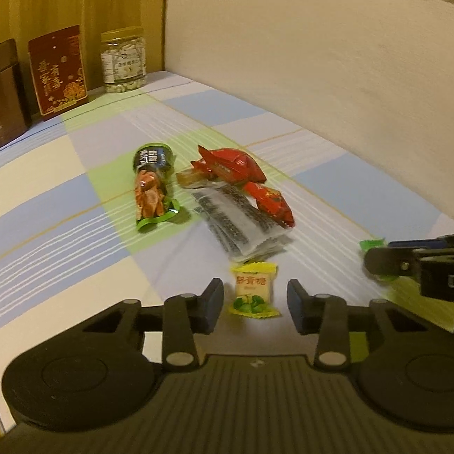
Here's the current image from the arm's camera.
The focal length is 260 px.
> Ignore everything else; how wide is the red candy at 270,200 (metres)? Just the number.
0.019
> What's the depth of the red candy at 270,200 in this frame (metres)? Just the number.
0.191
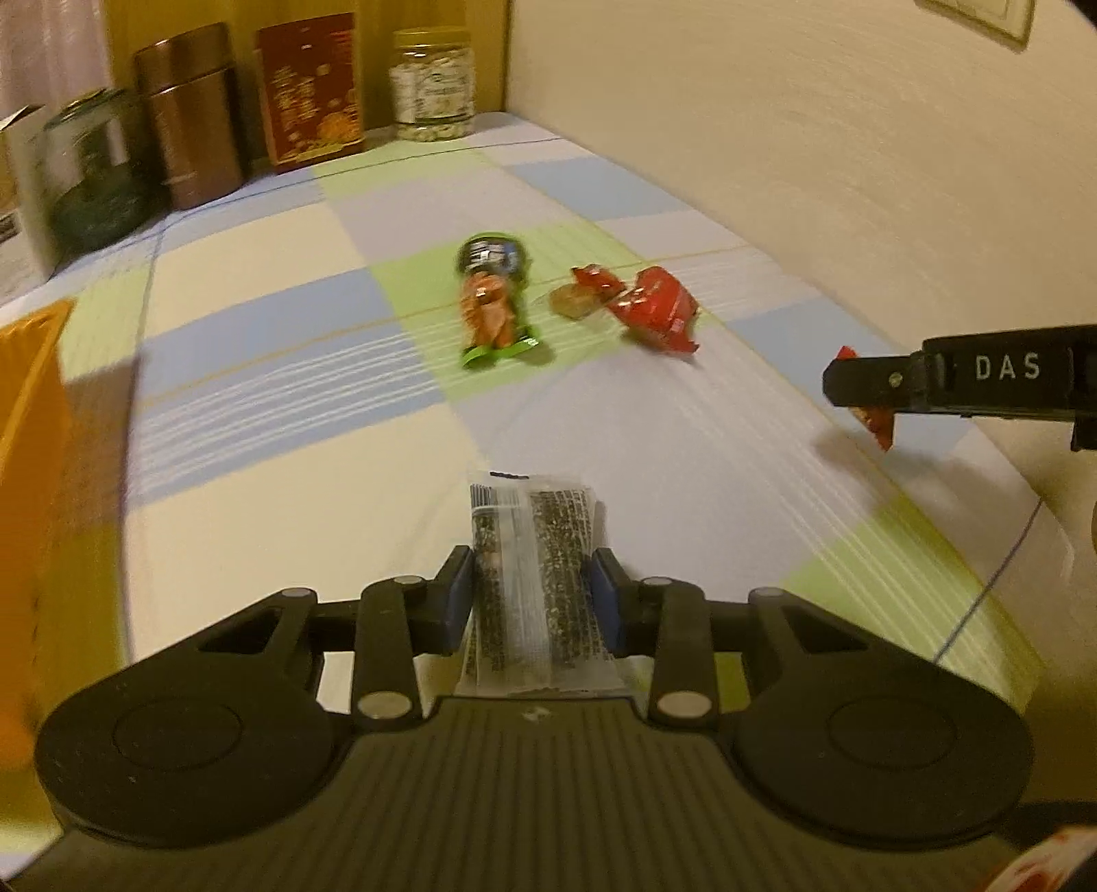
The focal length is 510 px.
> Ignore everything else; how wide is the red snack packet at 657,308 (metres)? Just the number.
0.046
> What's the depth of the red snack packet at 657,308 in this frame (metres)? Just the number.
0.251
